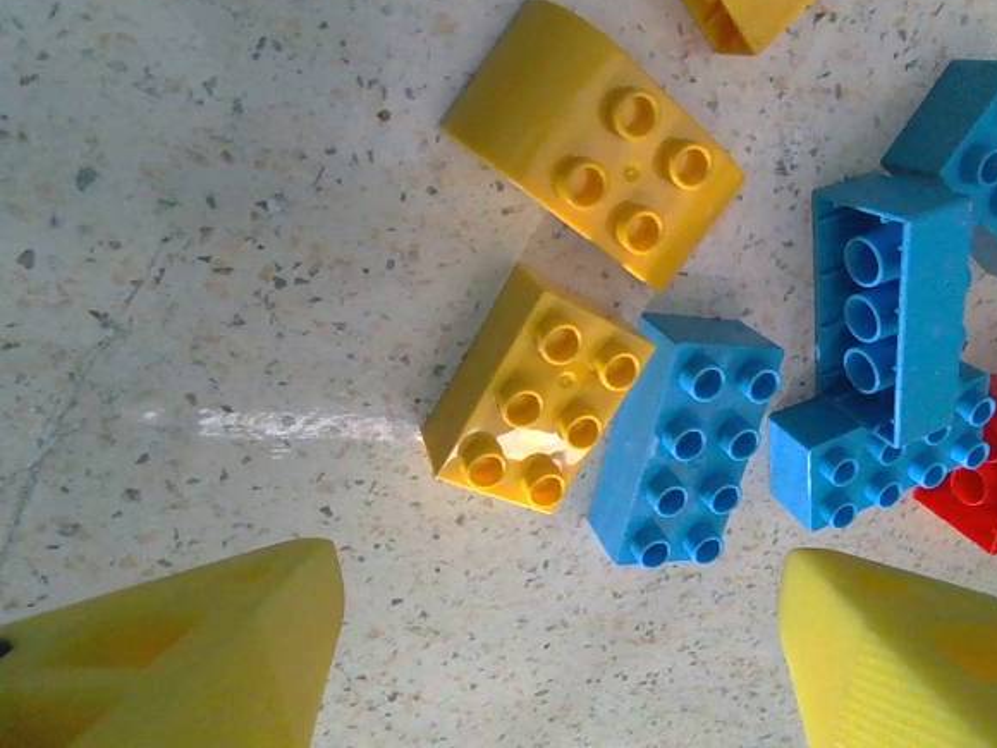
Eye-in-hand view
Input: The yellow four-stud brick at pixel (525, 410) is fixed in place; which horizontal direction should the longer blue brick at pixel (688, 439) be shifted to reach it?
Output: left
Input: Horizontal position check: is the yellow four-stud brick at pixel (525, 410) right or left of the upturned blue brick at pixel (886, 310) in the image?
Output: left
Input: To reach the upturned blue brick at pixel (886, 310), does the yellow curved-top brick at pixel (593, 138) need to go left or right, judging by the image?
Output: right
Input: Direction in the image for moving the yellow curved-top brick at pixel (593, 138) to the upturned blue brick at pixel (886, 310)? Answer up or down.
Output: down
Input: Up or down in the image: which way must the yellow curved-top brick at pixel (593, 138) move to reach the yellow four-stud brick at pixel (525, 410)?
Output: down
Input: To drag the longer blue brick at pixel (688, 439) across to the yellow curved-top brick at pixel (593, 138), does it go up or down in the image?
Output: up
